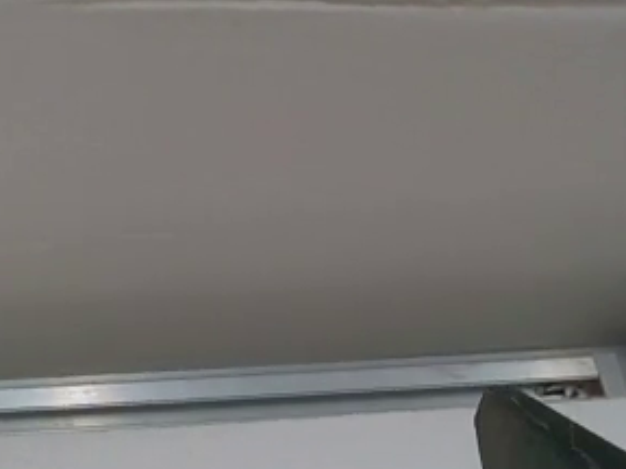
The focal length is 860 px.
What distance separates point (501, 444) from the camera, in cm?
13.6 centimeters.
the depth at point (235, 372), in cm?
33.5 centimeters.
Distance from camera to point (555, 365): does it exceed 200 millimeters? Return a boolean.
True
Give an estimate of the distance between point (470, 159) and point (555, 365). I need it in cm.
11.0 centimeters.
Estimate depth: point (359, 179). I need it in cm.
30.6 centimeters.
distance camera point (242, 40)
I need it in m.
0.251 meters.
